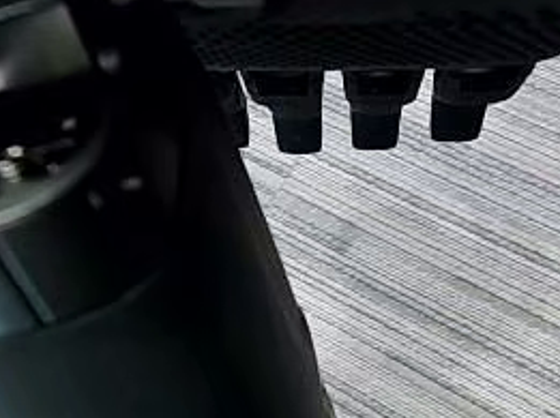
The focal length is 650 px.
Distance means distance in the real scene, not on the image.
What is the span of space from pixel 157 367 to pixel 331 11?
36 millimetres

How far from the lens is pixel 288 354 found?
0.070 meters

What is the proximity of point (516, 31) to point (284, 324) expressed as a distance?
4.1cm

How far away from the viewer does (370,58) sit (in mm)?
80

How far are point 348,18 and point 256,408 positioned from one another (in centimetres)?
4.0

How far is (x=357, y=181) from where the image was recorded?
0.657 meters

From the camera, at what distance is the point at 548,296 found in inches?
22.74

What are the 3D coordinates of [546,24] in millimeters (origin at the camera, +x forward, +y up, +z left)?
(68, 19, -28)

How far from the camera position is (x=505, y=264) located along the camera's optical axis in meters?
0.595

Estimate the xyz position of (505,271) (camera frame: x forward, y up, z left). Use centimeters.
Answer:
(59.4, -5.8, -21.4)

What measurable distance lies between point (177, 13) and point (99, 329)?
0.028 meters

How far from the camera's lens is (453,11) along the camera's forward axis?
6.3 centimetres

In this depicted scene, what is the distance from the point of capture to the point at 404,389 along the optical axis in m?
0.582

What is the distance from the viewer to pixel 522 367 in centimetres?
56.4

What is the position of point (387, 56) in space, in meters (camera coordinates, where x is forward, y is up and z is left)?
(0.079, 0.018, -0.013)

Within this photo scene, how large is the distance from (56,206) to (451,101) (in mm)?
99

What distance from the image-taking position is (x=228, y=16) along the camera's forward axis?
0.063m
